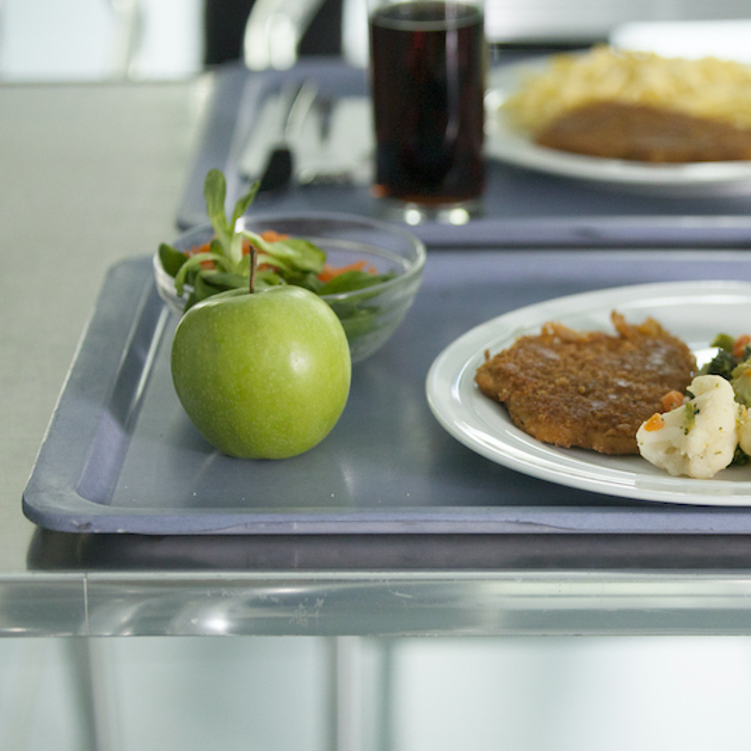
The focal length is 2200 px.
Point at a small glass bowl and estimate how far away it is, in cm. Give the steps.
Position in the image: (340, 250)
Edge pixels: (157, 253), (421, 281)
Size in the image = √((421 - 157)² + (281 - 253)²) = 265 px
True size ≈ 12.4 cm
Depth = focal length × true size / size in the image = 2200 × 12.4 / 265 = 102.9 cm
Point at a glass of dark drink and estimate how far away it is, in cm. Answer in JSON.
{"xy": [427, 76], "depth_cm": 114.2}
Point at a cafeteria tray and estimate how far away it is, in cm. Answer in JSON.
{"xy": [476, 494], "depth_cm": 87.8}
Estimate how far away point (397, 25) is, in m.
1.138
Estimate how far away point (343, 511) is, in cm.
85.3
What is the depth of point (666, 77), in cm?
130.1
